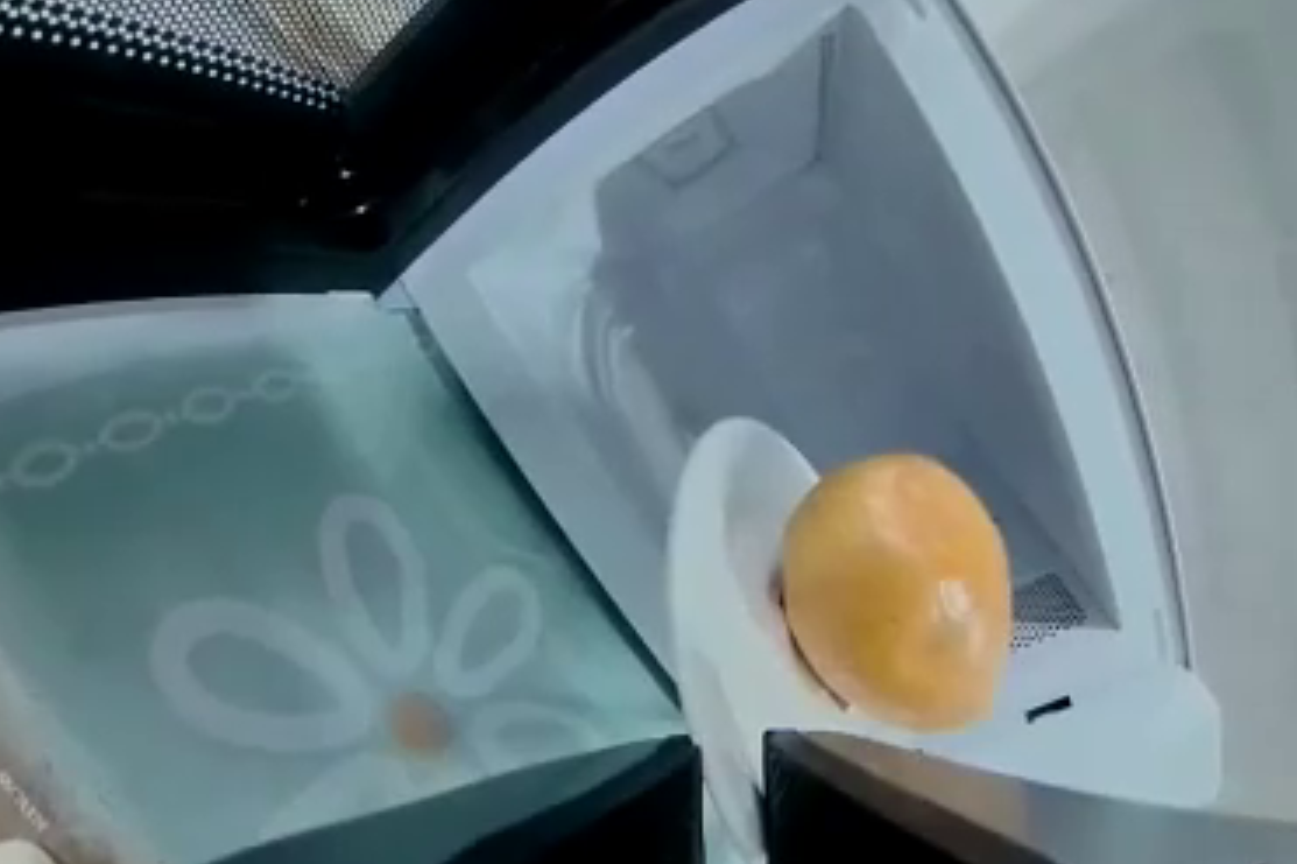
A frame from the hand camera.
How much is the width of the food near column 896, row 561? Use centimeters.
5.3
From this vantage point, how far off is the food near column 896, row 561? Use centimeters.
10.7
